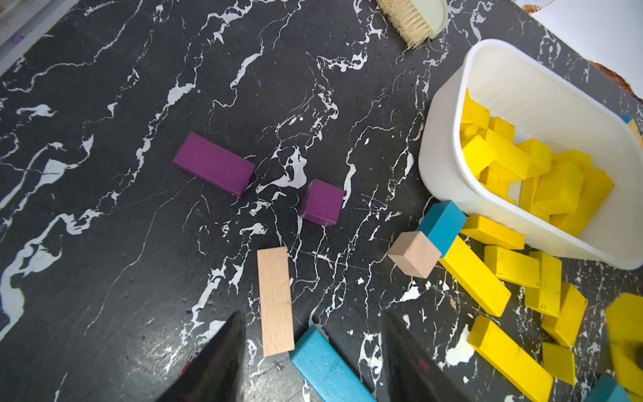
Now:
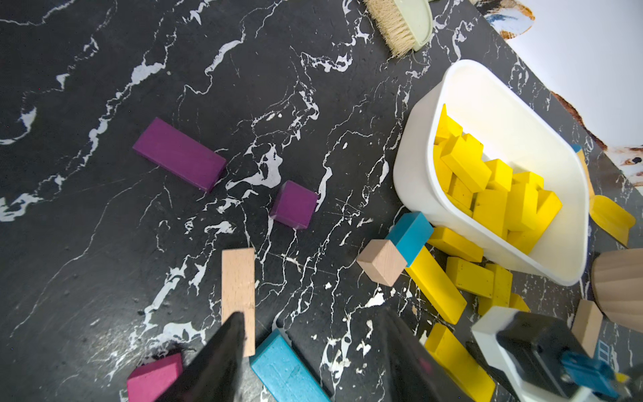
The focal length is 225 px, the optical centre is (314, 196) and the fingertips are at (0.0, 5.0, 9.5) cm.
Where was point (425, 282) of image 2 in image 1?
[462, 274]
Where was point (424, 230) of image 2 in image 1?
[456, 220]
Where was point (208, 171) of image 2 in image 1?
[239, 177]
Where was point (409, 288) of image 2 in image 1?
[445, 280]
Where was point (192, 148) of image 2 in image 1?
[223, 157]
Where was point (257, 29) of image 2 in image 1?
[274, 41]
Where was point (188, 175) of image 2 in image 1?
[222, 182]
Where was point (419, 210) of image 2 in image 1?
[450, 199]
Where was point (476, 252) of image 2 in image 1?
[517, 239]
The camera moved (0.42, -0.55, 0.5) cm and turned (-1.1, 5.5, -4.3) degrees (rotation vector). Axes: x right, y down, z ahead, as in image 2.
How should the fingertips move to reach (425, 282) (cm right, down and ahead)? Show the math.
Match in image 1: (462, 274)
Lens distortion: small
Corrected for the turn = (462, 274) rotated by (1.1, -5.5, 4.3) degrees = (426, 275)
Shift in y = 275 - 282 = -7 px, too small to triangulate
Depth ~ 23.4 cm
Right of the camera ~ 11.5 cm
Down from the camera ~ 8.4 cm
Offset = (right, down, depth) - fingertips = (11.5, 8.4, 23.4) - (0.0, 5.0, 9.5) = (11.5, 3.4, 13.9) cm
Between the fingers? no
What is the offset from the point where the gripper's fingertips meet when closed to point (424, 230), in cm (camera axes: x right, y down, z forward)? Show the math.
Match in image 1: (456, 220)
Lens distortion: small
Corrected for the turn = (456, 220) rotated by (1.1, -5.5, 4.3) degrees = (425, 224)
Shift in y = 224 - 230 = -6 px, too small to triangulate
Depth ~ 22.9 cm
Right of the camera ~ 11.2 cm
Down from the camera ~ 3.3 cm
Offset = (right, down, depth) - fingertips = (11.2, 3.3, 22.9) - (0.0, 5.0, 9.5) = (11.2, -1.7, 13.4) cm
Between the fingers? no
